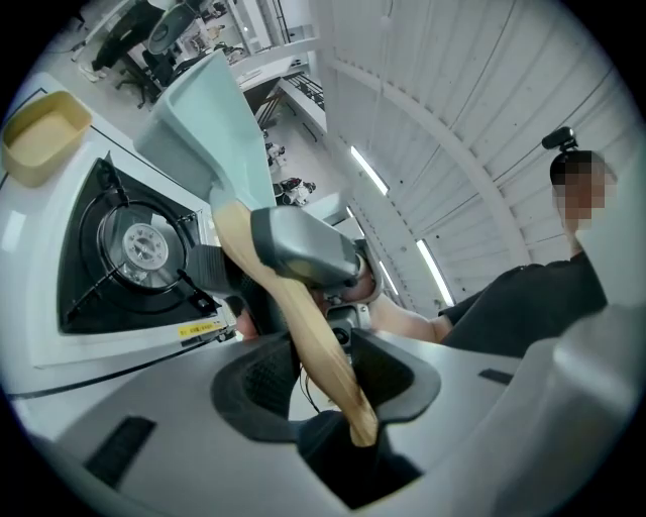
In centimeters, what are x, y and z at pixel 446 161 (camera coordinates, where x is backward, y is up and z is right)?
(-136.9, 117.4, 148.9)

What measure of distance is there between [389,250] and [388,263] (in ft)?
1.64

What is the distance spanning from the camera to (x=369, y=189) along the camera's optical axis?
3.70 meters

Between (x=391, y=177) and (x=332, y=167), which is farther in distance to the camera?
(x=332, y=167)

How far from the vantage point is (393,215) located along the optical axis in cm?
329.3

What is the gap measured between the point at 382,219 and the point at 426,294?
2276 mm

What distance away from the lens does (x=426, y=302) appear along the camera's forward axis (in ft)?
11.46

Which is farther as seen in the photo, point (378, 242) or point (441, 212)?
point (378, 242)

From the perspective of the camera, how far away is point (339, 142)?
3515mm

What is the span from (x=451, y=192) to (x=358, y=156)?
1.73 meters

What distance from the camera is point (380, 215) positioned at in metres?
3.95

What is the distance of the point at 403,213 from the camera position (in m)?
2.87

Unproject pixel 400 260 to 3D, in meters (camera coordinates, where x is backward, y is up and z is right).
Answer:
(-4.057, -0.075, 2.157)

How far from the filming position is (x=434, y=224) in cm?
215.4

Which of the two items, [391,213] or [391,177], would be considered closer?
[391,177]

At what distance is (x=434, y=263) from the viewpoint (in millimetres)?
2086

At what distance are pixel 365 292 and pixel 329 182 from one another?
4.78m
